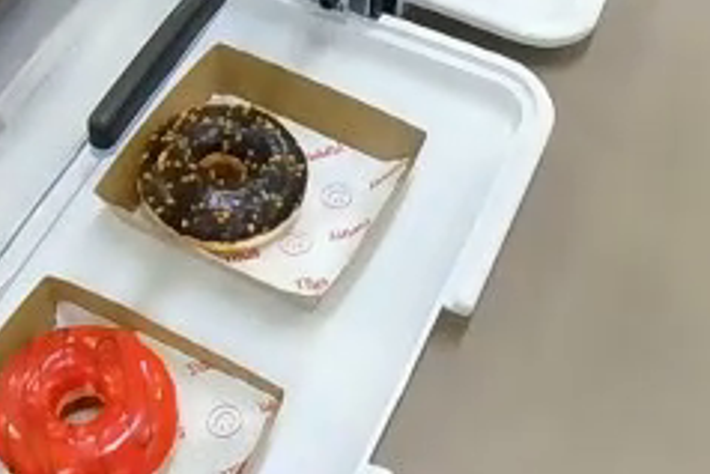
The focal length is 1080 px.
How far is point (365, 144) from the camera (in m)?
0.630
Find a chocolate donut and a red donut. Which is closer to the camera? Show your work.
Chocolate donut: pixel (222, 174), depth ≈ 58.7 cm
Red donut: pixel (85, 409), depth ≈ 51.7 cm
Compare the depths: 51.7 < 58.7
Closer to the camera: red donut
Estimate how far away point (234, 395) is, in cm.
52.5
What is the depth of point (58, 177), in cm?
39.2
